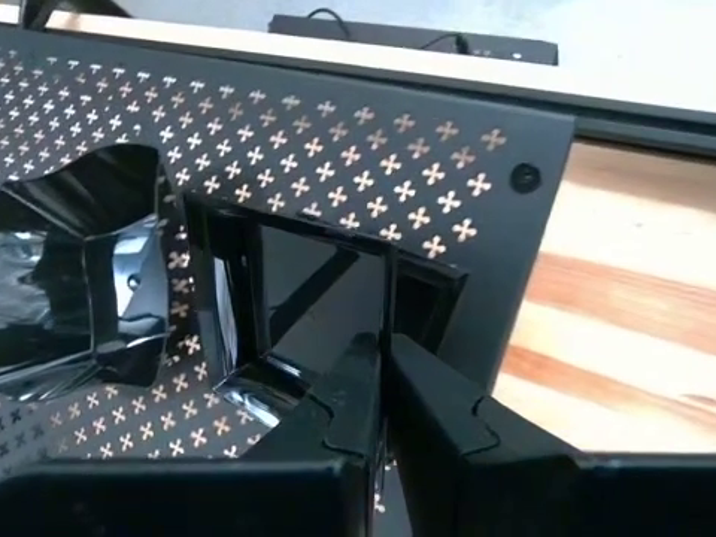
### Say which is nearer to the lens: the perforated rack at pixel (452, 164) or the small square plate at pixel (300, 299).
The small square plate.

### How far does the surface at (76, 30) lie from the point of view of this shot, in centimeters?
41.1 centimeters.

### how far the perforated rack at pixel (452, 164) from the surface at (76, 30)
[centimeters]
41.1 centimeters.

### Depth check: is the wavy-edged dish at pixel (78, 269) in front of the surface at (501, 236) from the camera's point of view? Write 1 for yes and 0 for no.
0

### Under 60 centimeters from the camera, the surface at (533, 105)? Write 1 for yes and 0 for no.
1

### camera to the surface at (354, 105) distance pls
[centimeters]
17.9 centimeters.

